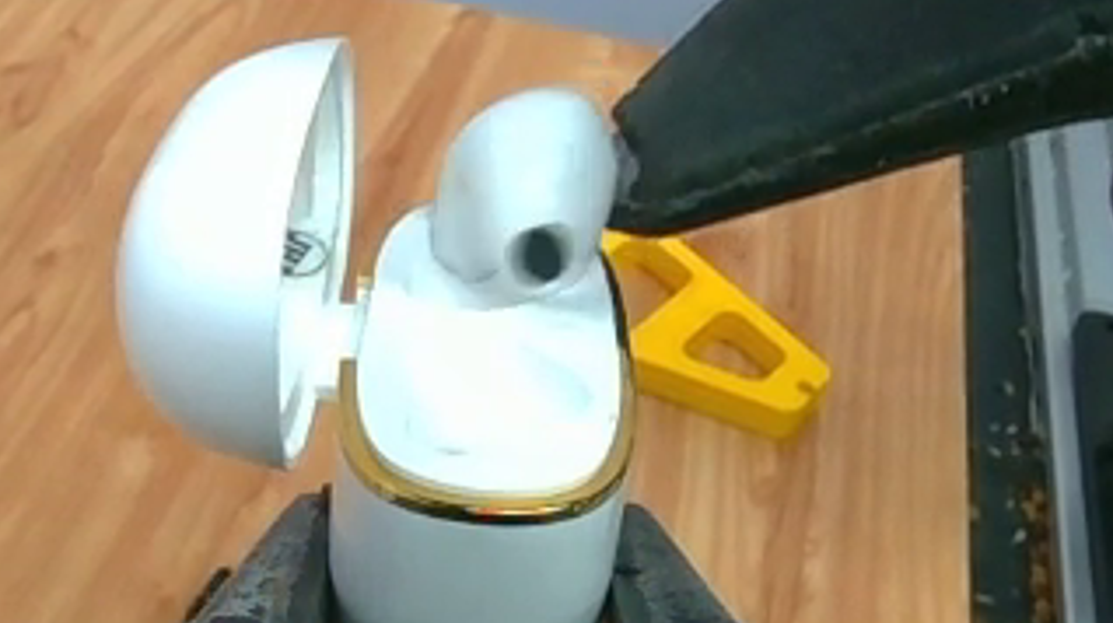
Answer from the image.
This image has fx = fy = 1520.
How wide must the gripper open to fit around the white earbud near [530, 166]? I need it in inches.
0.6 inches

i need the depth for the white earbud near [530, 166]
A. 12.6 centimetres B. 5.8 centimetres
A

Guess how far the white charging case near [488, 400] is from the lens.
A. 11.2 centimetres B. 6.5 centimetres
A

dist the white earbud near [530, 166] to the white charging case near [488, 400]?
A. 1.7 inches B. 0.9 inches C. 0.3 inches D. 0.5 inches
B

